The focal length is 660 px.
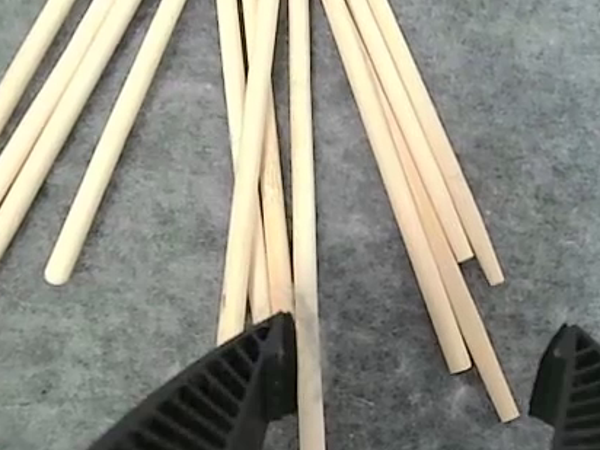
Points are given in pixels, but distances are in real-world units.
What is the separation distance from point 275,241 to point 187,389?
62 millimetres

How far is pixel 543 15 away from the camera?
188 mm

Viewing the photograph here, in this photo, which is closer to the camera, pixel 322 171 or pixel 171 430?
pixel 171 430

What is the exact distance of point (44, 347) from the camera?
0.521 feet

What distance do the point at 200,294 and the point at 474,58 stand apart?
99 millimetres

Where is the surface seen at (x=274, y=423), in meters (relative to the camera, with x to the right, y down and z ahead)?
(-0.006, 0.046, 0.154)

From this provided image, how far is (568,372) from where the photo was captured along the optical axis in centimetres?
11.6

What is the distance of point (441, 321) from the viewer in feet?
0.519

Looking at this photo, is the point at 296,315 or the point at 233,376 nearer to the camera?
the point at 233,376

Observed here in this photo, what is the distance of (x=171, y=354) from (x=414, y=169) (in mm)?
76

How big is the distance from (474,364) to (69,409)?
0.314ft

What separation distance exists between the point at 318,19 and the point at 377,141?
0.042 metres

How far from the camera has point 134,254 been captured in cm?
16.5

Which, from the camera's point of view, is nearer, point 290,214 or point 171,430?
point 171,430

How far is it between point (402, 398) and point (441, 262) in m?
0.034

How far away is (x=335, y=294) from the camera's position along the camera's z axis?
0.535 ft

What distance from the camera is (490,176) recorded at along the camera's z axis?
17.4cm

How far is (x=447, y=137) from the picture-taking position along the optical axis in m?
0.177

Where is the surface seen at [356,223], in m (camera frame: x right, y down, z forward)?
(0.014, 0.000, 0.169)

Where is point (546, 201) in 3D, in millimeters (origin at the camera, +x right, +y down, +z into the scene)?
(65, -6, 172)

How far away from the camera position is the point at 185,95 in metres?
0.178
